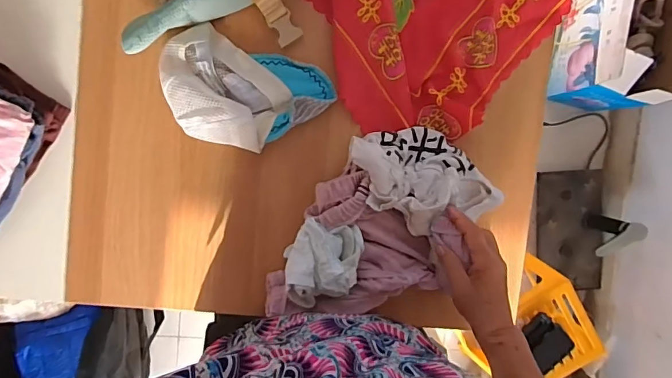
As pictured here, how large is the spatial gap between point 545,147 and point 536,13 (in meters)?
0.87

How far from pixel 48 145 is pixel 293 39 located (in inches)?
12.78

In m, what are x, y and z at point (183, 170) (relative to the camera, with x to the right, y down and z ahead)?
(-0.193, -0.023, 0.577)

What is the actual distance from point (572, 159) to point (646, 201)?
0.27 m

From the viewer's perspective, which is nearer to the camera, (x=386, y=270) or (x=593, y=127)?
(x=386, y=270)

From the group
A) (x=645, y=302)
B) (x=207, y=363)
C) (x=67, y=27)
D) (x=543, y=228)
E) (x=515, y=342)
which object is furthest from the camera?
(x=543, y=228)

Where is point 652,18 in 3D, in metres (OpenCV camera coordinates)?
(0.817, -0.441, 1.175)

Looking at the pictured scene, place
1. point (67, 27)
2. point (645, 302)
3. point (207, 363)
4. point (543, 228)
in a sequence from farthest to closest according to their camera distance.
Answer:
point (543, 228)
point (645, 302)
point (67, 27)
point (207, 363)

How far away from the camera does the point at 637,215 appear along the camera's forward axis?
1.24m

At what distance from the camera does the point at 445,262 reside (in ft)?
1.78

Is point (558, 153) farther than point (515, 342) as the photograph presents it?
Yes

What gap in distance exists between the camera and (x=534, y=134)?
0.61 metres

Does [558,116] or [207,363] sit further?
[558,116]

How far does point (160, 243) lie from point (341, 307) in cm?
24.5

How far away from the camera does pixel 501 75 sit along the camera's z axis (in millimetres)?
605

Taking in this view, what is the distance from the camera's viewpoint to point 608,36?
1.08m

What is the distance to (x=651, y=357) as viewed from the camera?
1.24 m

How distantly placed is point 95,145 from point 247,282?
256 millimetres

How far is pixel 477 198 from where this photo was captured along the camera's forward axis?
0.57 m

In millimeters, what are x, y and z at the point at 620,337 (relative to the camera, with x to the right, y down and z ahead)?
(826, 432, 1324)

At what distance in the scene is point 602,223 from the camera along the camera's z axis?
1.32 m

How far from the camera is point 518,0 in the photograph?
0.60m

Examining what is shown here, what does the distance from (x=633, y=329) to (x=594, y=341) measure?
0.29 metres
